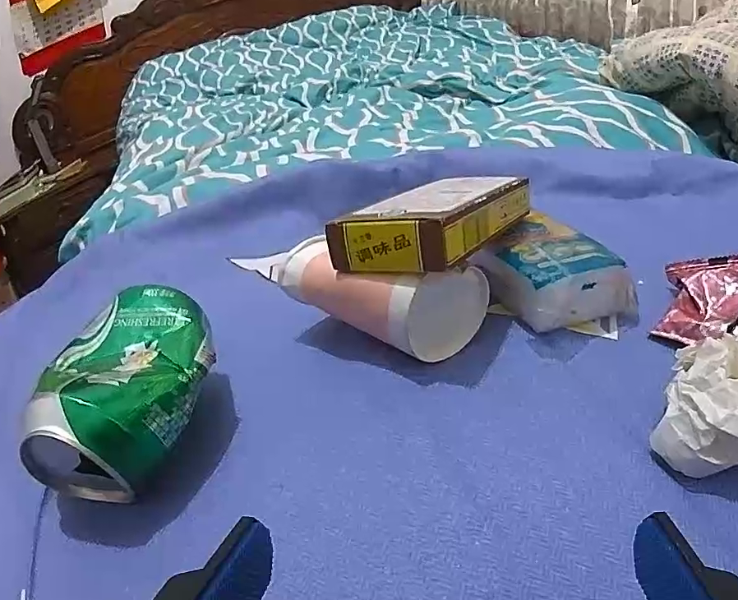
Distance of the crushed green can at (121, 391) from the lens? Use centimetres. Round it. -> 18
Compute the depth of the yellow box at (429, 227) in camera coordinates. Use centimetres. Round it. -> 20
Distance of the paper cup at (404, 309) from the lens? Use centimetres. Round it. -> 22
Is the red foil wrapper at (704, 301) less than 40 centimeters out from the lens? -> Yes.
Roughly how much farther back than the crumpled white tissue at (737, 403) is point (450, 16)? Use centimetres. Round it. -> 179
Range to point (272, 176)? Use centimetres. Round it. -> 45
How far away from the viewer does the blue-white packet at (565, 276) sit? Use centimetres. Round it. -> 23
